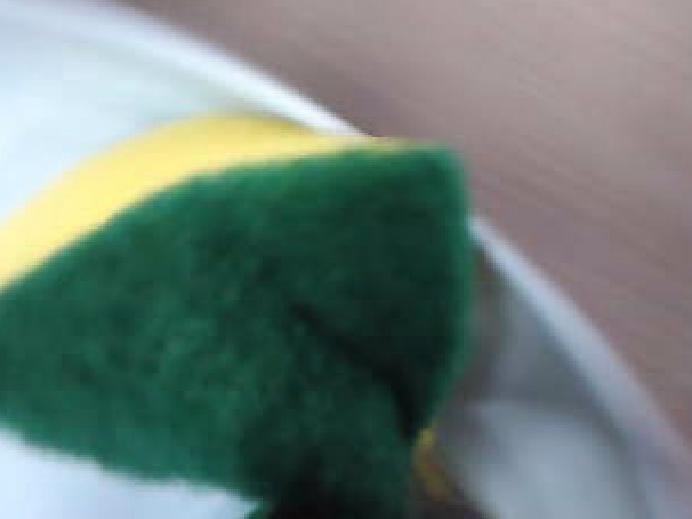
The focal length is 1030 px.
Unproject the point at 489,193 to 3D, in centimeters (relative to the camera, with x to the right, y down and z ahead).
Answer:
(3.3, -1.5, 23.8)

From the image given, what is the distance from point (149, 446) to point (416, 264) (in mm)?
37

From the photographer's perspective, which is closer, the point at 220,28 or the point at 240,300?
the point at 240,300

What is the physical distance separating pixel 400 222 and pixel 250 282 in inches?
0.71

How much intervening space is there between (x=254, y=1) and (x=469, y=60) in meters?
0.052

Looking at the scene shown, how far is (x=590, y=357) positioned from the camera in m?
0.228

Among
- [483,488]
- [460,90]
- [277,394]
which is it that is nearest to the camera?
[277,394]

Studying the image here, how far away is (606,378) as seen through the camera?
0.227 metres

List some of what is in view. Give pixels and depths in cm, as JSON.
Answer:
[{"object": "cloth", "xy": [243, 328], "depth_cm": 11.1}]

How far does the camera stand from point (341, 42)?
0.243 meters

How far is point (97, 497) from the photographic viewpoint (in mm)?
224

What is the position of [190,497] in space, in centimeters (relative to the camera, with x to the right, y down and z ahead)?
(-3.4, 5.2, 22.3)

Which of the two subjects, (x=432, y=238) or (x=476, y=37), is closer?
(x=432, y=238)

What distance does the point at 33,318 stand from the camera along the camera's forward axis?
0.121m

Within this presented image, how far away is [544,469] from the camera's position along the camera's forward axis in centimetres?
22.2

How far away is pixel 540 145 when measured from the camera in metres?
0.240

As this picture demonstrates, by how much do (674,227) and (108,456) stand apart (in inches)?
6.15

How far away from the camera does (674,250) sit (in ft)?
0.766
